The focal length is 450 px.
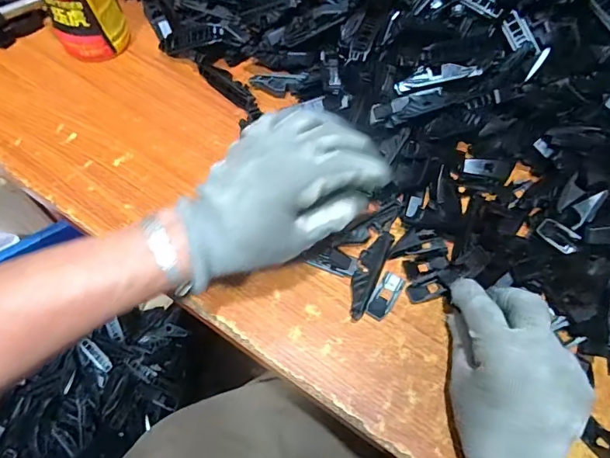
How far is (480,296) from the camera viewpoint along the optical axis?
322 mm

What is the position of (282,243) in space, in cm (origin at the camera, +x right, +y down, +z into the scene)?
(-1.6, 1.0, 30.5)

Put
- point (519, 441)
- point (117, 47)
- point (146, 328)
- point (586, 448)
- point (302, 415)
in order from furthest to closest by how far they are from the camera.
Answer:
point (146, 328)
point (117, 47)
point (302, 415)
point (586, 448)
point (519, 441)

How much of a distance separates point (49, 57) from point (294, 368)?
41.5cm

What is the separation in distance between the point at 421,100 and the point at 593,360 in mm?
262

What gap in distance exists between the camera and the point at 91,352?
2.510 ft

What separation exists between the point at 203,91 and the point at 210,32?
0.06 meters

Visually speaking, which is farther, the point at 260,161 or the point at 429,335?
the point at 429,335

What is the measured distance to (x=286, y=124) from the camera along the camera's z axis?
0.32m

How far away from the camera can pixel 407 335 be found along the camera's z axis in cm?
35.9

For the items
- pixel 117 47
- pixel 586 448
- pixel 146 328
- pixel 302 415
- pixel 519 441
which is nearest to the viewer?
pixel 519 441

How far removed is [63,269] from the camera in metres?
0.27

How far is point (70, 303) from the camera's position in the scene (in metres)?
0.27

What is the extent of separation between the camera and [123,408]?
0.74 metres

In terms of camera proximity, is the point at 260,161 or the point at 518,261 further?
the point at 518,261

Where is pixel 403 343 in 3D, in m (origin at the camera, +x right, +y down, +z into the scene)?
(0.078, 0.091, 0.356)

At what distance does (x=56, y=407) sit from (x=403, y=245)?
0.67m

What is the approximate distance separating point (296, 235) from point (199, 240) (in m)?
0.07

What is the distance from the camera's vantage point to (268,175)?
290 millimetres

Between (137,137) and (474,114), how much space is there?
32.3cm

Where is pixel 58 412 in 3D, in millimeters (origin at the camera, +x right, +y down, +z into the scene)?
(-404, 301, 736)

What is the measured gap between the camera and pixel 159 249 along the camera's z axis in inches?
11.44

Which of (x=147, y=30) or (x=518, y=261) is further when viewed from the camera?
(x=147, y=30)
